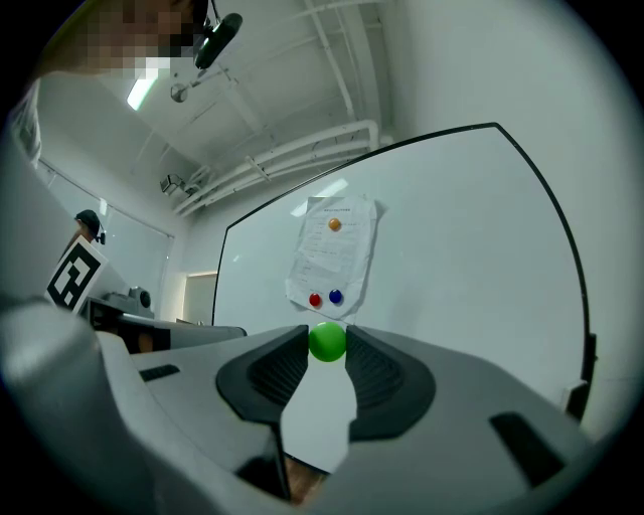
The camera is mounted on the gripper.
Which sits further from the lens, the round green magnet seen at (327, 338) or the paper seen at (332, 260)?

paper

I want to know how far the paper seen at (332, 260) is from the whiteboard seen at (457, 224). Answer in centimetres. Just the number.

27

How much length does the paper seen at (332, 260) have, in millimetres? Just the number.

294

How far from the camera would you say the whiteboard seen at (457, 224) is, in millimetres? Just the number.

235

